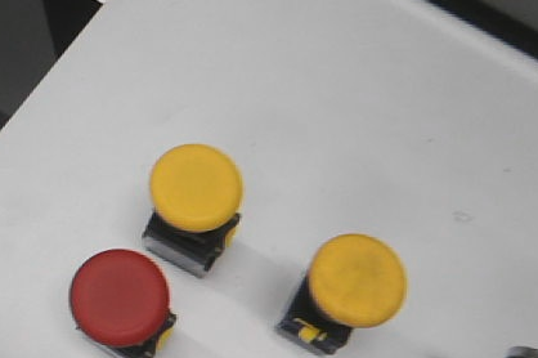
### What's the camera depth reading for the red button located at 119,295? [centimetres] Roughly is fine.
24 cm

### Please work out how wide the yellow button located at 196,179 is. [centimetres] Roughly is fine.
4 cm

### Any idea how wide the red button located at 119,295 is? [centimetres] Roughly is fine.
4 cm

### the depth at the yellow button located at 196,179? [centimetres] Roughly is fine.
25 cm

